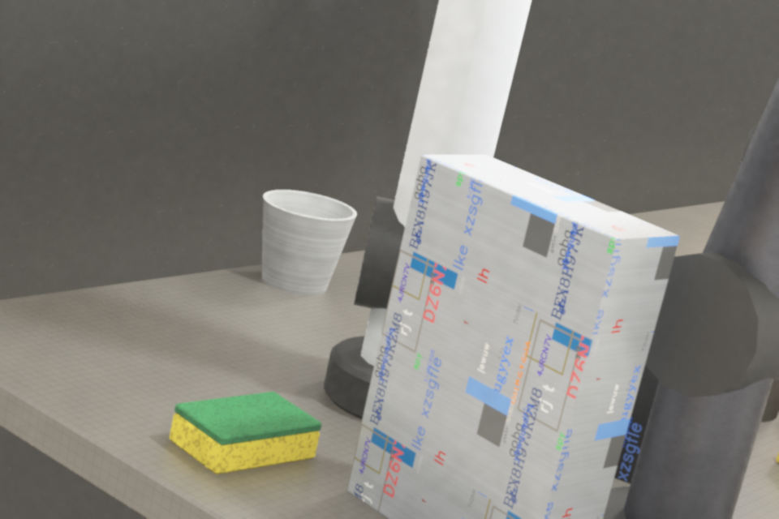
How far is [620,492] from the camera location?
103.2cm

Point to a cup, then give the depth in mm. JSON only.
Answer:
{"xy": [303, 240], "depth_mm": 1379}

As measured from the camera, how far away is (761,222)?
0.910 meters

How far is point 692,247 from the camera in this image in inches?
74.59

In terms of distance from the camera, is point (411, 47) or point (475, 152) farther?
point (411, 47)

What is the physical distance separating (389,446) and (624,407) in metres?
0.159

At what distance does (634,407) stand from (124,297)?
1.430ft

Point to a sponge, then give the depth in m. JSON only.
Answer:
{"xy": [244, 431], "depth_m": 1.018}

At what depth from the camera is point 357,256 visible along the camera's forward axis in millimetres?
1556

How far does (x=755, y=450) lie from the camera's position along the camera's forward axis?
1.265 m

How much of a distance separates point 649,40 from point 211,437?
1.295 metres

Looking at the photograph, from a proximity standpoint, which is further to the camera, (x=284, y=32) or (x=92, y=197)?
(x=284, y=32)

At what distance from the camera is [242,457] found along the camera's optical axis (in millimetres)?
1019

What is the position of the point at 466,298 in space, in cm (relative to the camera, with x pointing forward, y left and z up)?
(94.4, -4.6, -2.4)

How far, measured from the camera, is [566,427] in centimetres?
89.3

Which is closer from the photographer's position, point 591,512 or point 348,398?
point 591,512

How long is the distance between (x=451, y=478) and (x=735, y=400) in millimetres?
178

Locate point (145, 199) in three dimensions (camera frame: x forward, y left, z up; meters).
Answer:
(1.498, 0.232, 0.058)

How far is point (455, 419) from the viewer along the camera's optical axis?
955mm
